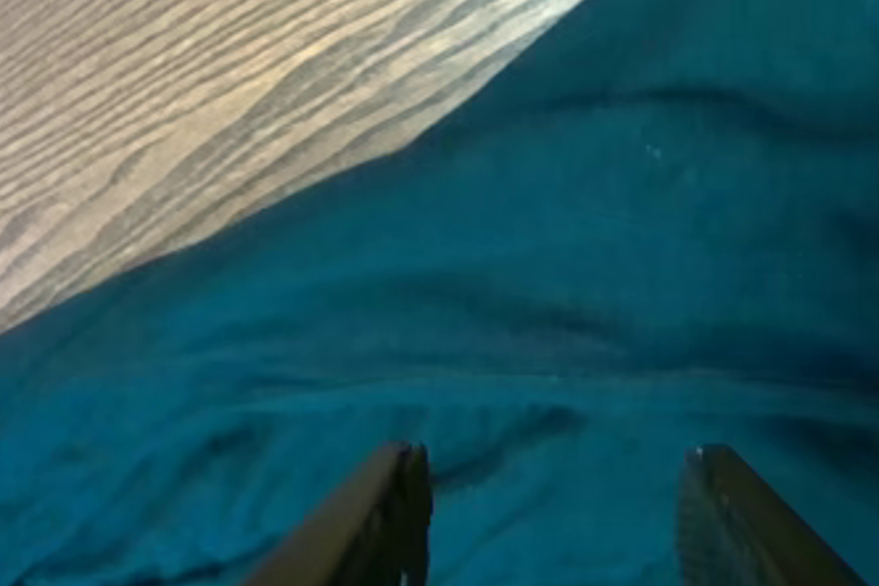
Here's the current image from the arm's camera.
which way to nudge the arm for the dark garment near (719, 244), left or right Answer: Right.
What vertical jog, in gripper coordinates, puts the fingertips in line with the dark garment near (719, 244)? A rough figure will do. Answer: Down: 3 centimetres.
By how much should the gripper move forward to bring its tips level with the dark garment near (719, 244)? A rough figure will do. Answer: 11 centimetres.
